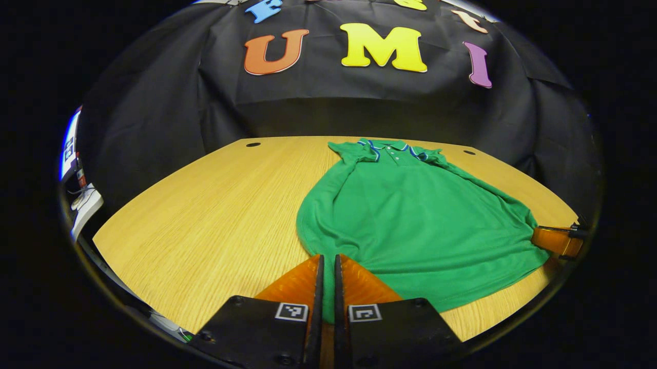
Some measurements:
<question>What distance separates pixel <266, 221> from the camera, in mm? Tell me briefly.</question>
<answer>From where the picture was taken, pixel <266, 221> is about 198 mm away.</answer>
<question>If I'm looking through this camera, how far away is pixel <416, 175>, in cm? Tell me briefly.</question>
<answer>Seen from the camera, pixel <416, 175> lies at a depth of 29.6 cm.</answer>
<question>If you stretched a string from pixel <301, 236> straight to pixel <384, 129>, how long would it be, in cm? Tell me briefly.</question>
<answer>The 3D distance between pixel <301, 236> and pixel <384, 129> comes to 57.8 cm.</answer>
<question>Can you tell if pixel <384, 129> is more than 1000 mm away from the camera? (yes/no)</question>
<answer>No.</answer>
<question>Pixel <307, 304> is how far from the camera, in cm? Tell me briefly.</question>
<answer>In this image, the depth of pixel <307, 304> is roughly 7.0 cm.</answer>
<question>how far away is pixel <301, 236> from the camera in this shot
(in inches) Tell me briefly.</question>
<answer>Pixel <301, 236> sits 6.6 in from the camera.</answer>
